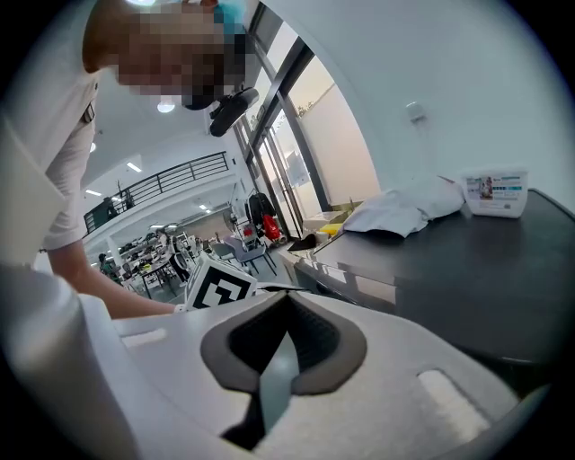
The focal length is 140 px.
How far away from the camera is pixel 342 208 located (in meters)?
1.59

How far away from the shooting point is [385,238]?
256 mm

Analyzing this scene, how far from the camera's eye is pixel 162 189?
11.393ft

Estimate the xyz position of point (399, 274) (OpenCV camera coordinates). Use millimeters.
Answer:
(158, 69, 152)

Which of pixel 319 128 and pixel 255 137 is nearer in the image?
pixel 319 128

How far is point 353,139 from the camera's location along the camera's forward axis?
42.52 inches

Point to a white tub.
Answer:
[493, 193]

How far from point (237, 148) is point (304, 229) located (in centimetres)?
352.5

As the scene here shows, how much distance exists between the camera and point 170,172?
11.719 feet

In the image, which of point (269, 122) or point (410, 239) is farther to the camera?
point (269, 122)

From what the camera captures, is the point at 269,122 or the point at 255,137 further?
the point at 255,137

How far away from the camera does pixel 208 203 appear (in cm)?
476.2

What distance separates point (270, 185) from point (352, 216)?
283.3 cm

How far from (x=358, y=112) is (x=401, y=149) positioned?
0.36 m

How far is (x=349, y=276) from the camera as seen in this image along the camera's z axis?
20.1 centimetres

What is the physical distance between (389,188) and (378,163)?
0.17 metres

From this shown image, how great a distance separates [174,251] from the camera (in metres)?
2.59

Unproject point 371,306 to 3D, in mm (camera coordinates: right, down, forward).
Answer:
(99, 95, 129)
